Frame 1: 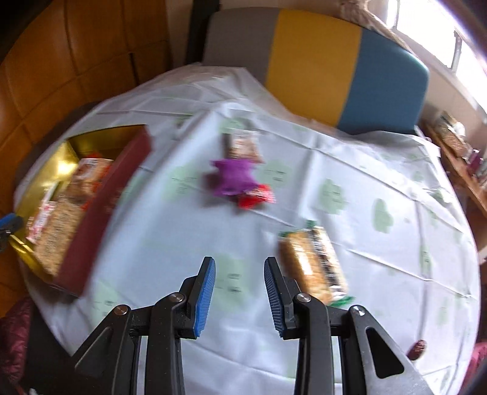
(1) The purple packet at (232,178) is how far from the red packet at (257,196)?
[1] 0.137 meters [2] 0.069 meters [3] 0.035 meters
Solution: 3
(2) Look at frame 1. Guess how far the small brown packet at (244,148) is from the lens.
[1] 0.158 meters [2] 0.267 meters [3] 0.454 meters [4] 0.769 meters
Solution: 2
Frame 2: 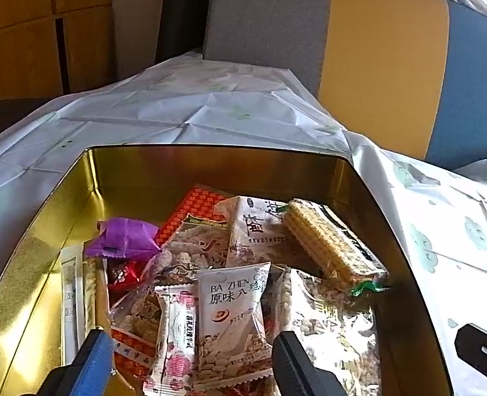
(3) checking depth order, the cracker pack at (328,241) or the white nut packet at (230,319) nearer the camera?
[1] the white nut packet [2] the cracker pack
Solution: 1
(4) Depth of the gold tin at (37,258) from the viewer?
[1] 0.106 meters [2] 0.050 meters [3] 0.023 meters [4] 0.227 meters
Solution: 4
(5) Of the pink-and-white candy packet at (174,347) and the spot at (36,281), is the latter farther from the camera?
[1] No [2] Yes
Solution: 2
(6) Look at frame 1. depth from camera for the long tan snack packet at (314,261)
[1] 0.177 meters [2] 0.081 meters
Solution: 1
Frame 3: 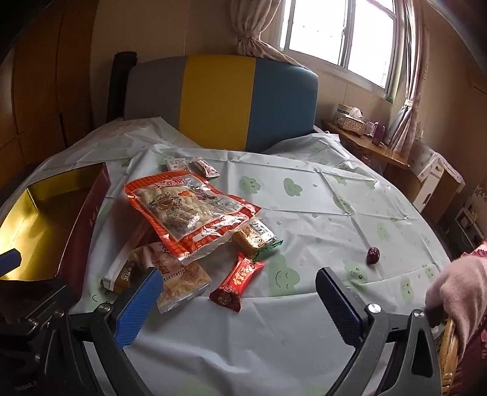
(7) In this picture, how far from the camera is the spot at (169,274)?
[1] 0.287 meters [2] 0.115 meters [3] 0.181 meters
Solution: 3
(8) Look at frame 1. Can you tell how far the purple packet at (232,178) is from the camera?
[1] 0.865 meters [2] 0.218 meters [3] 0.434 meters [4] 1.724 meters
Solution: 2
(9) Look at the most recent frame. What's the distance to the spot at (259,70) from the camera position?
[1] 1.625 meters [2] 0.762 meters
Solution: 2
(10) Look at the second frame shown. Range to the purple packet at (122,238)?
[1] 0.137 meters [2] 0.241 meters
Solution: 2
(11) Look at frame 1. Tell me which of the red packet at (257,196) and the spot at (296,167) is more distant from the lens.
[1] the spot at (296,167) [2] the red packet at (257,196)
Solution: 1
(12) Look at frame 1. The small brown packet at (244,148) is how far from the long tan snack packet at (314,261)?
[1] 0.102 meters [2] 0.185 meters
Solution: 2
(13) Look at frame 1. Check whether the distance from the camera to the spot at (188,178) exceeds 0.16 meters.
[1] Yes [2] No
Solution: 1
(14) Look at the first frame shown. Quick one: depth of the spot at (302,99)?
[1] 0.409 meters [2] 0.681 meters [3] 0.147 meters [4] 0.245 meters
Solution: 2
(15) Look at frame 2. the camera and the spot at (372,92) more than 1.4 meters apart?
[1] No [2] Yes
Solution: 1
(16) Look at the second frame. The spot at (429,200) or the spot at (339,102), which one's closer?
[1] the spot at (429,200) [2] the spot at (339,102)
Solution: 1
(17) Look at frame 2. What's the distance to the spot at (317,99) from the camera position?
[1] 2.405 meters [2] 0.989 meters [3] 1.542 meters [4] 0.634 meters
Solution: 2
